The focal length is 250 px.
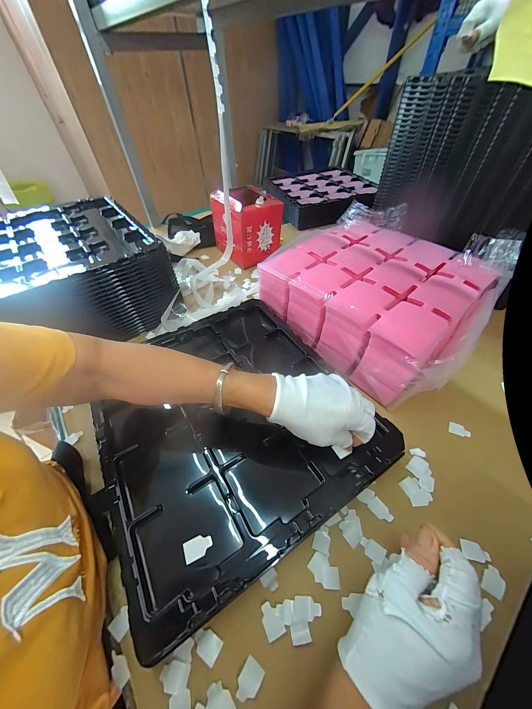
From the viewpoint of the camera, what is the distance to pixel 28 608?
6.28 inches

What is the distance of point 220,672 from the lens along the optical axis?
219 millimetres

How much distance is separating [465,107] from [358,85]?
1.920 meters

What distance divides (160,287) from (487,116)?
607 millimetres

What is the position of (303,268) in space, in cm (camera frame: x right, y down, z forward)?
(6.8, -15.8, 44.9)

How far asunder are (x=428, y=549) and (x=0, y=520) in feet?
1.079

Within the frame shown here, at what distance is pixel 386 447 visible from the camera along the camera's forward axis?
12.36 inches

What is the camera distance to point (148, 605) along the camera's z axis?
0.215 metres

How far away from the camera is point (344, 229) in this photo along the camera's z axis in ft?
1.732

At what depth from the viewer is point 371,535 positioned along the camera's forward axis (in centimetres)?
28.2

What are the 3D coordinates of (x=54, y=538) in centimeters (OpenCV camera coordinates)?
(-17.7, 15.3, 20.5)

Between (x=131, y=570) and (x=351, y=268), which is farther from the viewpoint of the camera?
(x=351, y=268)

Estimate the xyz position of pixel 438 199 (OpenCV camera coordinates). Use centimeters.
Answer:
(33.8, -30.6, 48.8)

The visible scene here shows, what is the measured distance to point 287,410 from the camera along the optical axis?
25.4 centimetres

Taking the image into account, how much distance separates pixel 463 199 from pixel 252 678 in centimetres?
72.3

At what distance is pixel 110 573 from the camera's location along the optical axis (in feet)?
0.873

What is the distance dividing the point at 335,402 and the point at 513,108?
506 millimetres

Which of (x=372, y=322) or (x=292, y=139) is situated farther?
(x=292, y=139)

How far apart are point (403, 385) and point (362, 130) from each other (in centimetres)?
216.4

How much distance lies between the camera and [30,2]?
1137 millimetres

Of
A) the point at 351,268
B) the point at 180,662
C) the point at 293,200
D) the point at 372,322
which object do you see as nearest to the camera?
the point at 180,662

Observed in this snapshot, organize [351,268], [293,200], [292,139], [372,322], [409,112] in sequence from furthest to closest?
[292,139]
[293,200]
[409,112]
[351,268]
[372,322]

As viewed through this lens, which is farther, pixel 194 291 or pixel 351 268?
pixel 194 291
